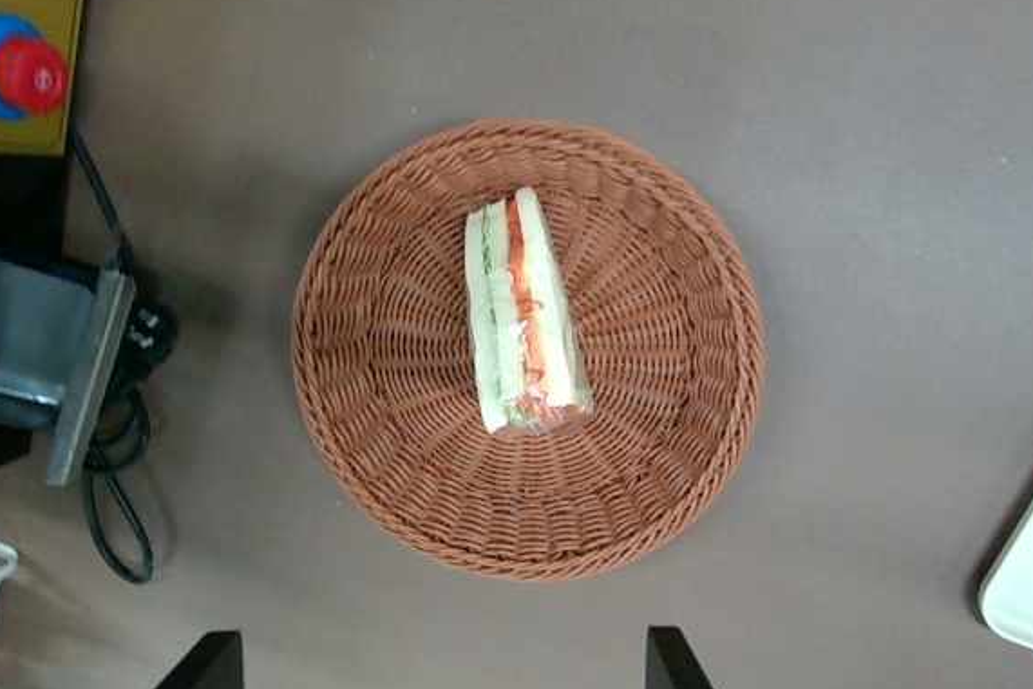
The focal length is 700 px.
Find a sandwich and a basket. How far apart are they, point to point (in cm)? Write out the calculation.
Sandwich: at (525, 310), depth ≈ 37.9 cm
Basket: at (684, 458), depth ≈ 45.6 cm
Difference in the image plane ≈ 13.6 cm
Depth difference = 45.6 − 37.9 = 7.7 cm
Straight-line distance = √(difference in the image plane² + depth difference²) = √(13.6² + 7.7²) = 15.6 cm
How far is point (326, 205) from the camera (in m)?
0.47
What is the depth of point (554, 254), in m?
0.43
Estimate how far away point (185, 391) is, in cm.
51.8
